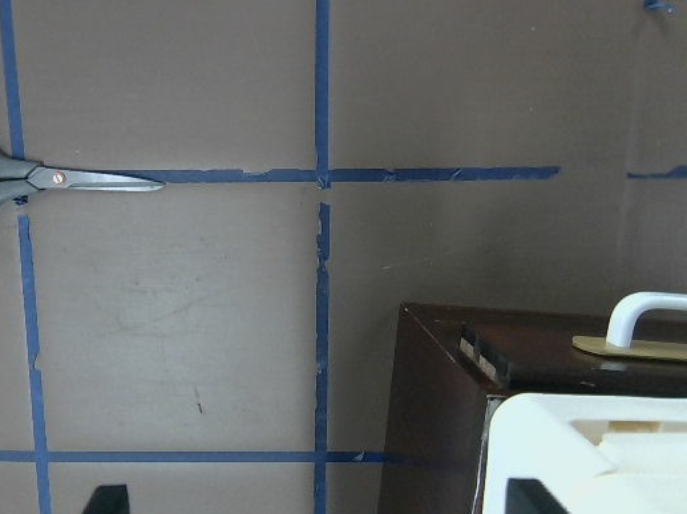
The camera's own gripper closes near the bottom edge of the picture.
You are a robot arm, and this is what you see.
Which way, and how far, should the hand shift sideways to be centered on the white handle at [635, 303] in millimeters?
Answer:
206 millimetres to the right
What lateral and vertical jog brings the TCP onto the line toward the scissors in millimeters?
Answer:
221 millimetres to the left / 99 millimetres up
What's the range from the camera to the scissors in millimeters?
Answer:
479 millimetres
